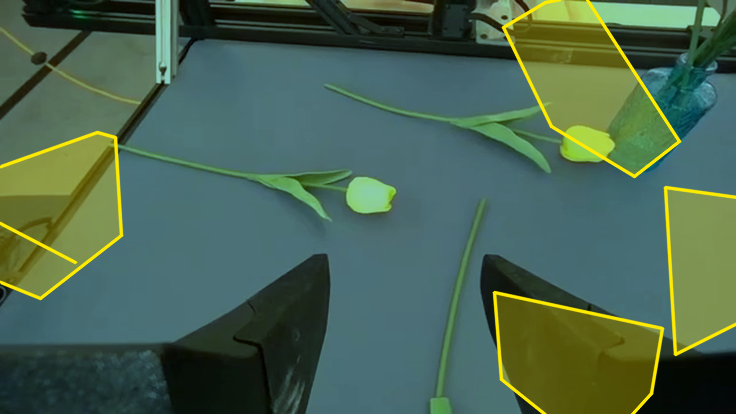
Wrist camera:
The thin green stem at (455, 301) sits 210 millimeters from the gripper's fingertips.
